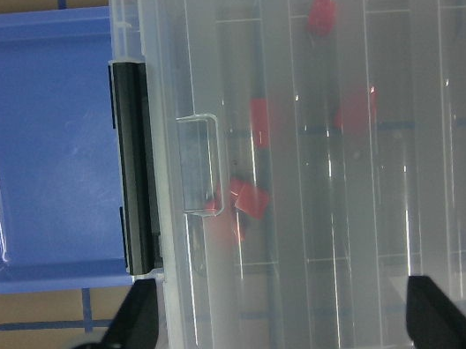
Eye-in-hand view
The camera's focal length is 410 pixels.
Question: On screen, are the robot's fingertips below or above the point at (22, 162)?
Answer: below

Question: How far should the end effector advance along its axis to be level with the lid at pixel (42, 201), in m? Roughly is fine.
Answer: 0.34

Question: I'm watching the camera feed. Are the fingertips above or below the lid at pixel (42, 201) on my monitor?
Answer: below

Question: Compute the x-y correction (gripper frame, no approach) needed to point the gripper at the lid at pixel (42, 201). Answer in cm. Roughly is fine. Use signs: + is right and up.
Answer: [-27, -6]

